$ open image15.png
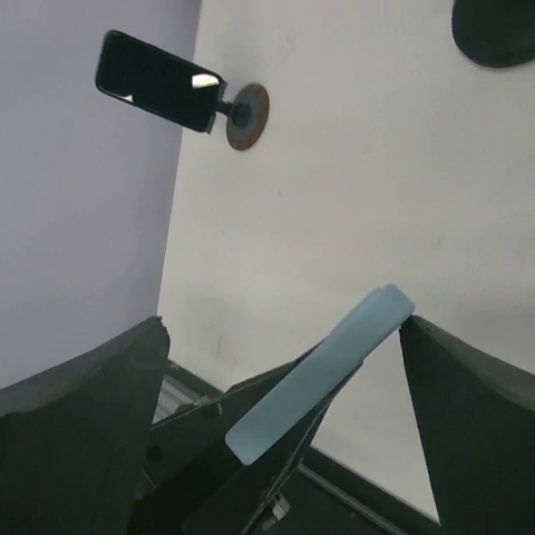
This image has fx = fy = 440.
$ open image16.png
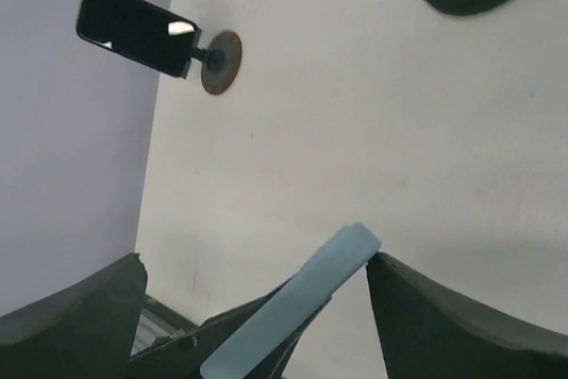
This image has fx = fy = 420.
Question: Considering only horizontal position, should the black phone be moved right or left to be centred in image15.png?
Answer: right

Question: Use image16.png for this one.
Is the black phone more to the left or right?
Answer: left

